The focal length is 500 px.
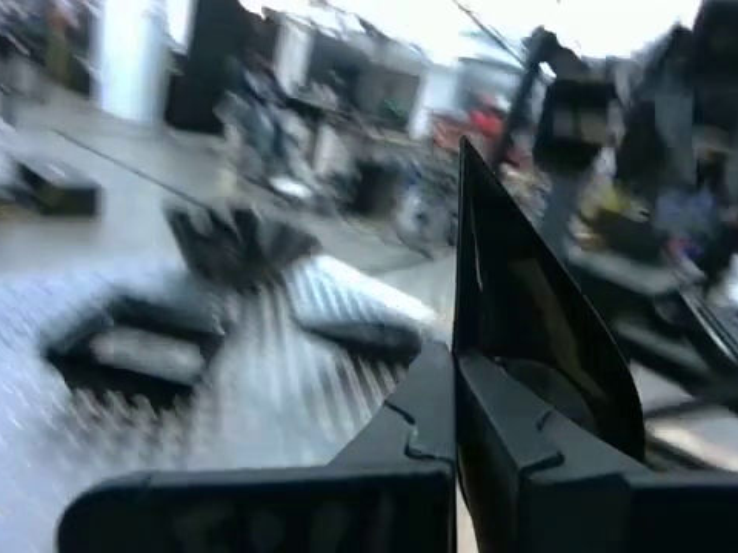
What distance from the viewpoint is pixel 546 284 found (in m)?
0.112

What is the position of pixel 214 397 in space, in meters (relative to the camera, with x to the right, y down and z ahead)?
(-0.074, 0.058, 0.247)

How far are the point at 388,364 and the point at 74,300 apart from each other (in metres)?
0.184

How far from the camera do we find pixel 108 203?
10.565 ft

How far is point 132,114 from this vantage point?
4743mm

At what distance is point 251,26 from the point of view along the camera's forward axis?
4.259m

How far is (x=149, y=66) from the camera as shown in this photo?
15.110ft

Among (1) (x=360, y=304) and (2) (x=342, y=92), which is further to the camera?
(2) (x=342, y=92)

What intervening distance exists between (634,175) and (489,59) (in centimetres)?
418.3

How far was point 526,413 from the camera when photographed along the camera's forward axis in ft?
0.234

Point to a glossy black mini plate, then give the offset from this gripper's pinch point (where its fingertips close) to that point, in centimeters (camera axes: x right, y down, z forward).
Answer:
(532,314), offset (1.8, -1.1, 0.5)

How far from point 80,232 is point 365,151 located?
2333 millimetres

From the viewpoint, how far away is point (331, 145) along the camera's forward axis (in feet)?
14.353

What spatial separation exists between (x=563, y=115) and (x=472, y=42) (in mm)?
4172

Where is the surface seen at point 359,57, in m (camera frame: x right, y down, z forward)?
(-0.075, -1.830, 4.186)

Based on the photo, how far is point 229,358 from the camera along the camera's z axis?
280 millimetres

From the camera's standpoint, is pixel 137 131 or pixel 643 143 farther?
pixel 137 131

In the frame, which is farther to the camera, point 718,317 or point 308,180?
point 308,180
